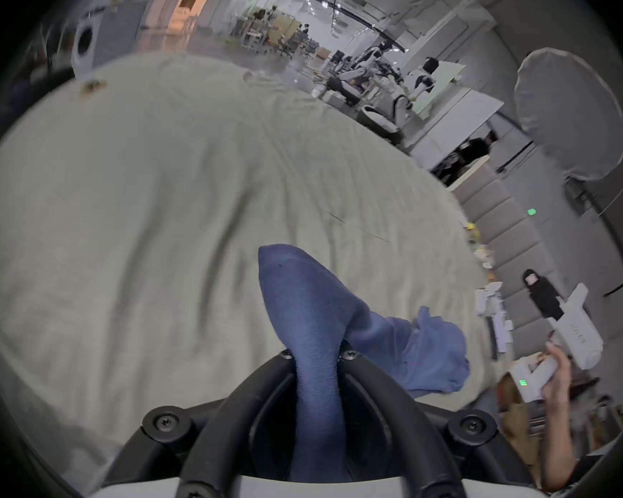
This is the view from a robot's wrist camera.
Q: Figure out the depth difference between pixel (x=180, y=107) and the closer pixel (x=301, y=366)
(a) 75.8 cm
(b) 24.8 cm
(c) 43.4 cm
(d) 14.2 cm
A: (b)
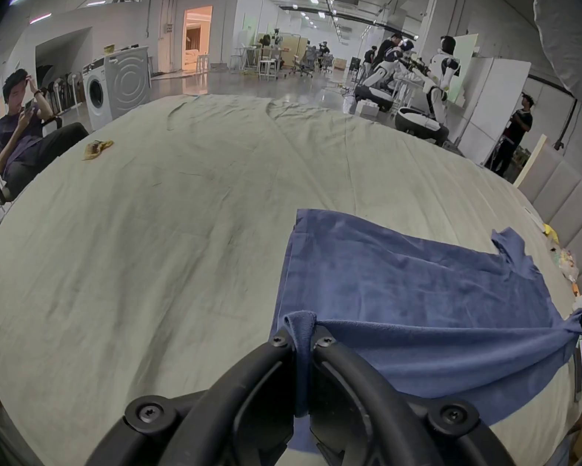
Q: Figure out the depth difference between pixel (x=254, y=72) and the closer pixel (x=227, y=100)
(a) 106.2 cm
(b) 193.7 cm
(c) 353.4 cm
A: (c)
